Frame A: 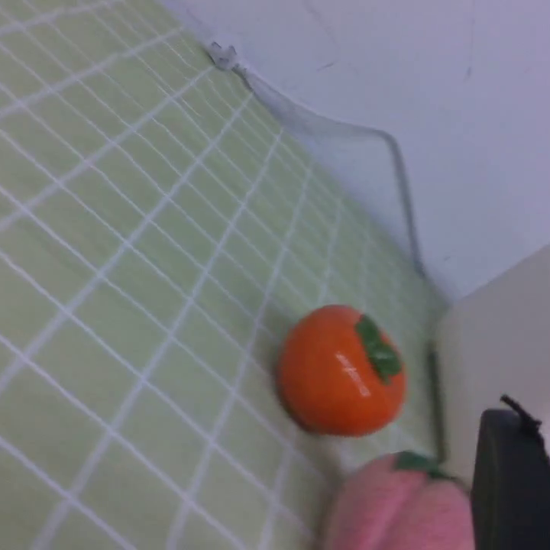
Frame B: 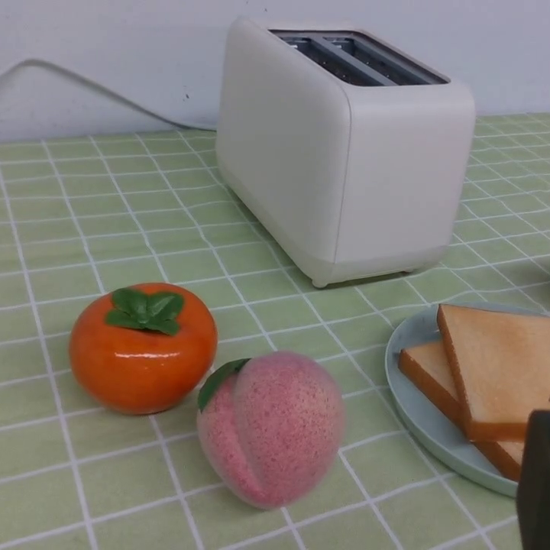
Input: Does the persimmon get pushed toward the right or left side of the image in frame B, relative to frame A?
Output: left
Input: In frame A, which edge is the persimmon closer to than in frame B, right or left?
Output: right
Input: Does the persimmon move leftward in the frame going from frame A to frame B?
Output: yes
